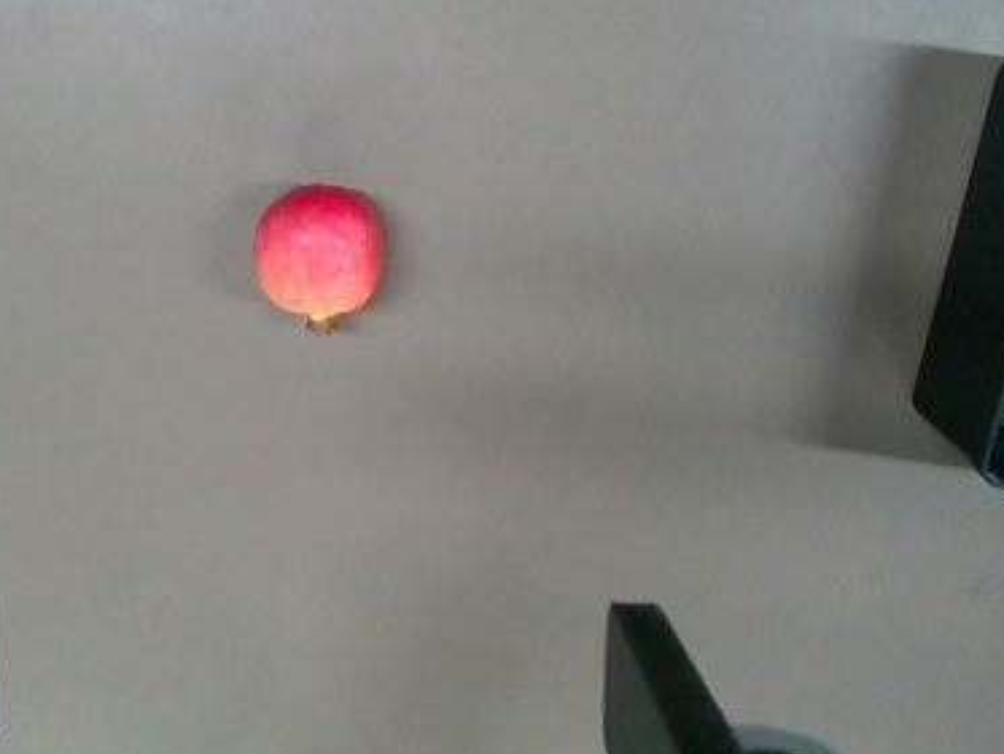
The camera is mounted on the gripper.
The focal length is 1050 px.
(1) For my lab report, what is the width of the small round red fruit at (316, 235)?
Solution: 0.079 m
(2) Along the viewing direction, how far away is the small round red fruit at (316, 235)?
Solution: 0.587 m
